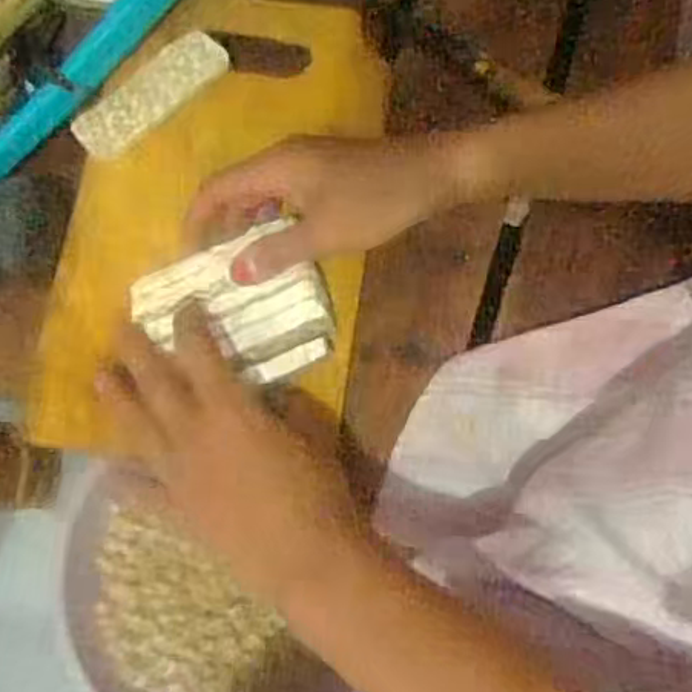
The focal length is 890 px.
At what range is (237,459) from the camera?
42.1 cm

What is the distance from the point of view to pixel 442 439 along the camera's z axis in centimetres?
50.6

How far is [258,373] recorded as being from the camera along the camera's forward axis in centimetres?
47.2

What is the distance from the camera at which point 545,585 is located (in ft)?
1.307

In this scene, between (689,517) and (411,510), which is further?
(411,510)

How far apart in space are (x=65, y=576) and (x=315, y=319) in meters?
0.531

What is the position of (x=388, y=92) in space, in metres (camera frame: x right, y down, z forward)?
(0.027, -0.158, 0.540)

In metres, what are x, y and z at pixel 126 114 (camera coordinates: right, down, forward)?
(-0.132, -0.140, 0.529)

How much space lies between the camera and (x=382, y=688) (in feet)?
1.165

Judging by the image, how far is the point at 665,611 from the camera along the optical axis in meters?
0.368

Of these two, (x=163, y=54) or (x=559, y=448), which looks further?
(x=163, y=54)

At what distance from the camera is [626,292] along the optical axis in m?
0.518

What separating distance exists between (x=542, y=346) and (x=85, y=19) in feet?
1.140

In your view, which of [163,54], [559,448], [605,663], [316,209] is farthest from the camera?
[163,54]

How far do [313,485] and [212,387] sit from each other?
73mm

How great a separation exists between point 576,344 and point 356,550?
188 millimetres

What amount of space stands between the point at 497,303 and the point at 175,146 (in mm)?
215

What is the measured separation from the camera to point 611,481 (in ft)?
1.370

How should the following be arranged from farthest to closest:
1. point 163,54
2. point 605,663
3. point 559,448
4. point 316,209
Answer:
point 163,54, point 559,448, point 316,209, point 605,663

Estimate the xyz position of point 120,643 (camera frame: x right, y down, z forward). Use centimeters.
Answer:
(-19.7, 25.8, 80.9)

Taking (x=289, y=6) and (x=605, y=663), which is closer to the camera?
(x=605, y=663)

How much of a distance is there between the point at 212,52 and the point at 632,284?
0.944 feet

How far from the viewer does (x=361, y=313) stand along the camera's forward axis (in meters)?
0.523
